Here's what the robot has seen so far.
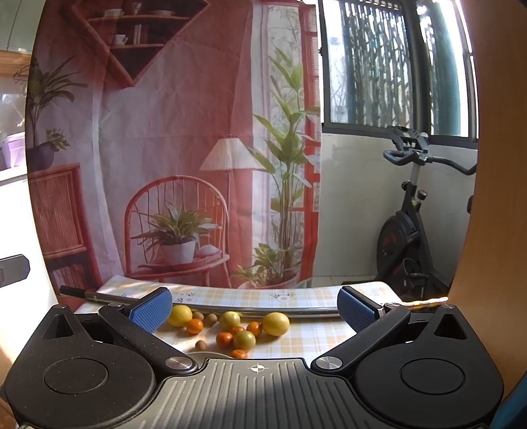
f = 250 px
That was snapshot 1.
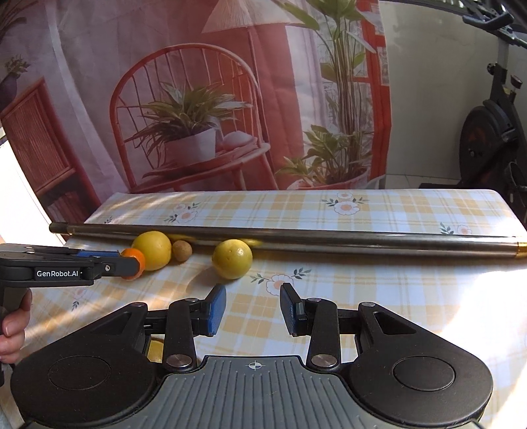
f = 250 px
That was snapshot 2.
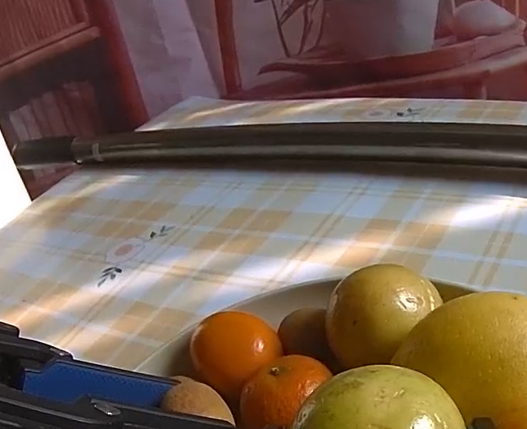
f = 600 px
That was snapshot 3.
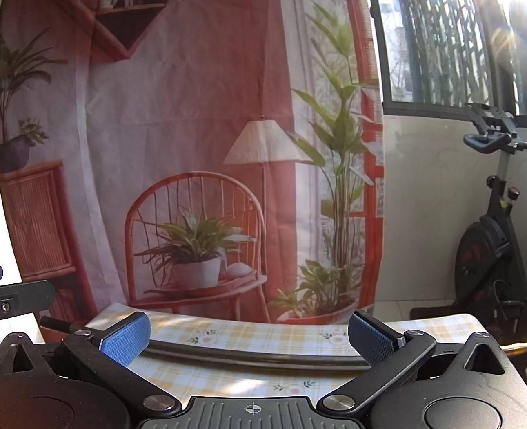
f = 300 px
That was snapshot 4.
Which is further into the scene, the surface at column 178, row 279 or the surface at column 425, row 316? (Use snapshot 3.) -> surface at column 178, row 279
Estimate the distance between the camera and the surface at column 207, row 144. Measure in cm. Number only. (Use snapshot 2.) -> 63.5
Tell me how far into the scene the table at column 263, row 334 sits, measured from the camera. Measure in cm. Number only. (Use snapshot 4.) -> 59.5
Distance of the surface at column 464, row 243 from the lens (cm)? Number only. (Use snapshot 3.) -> 30.9
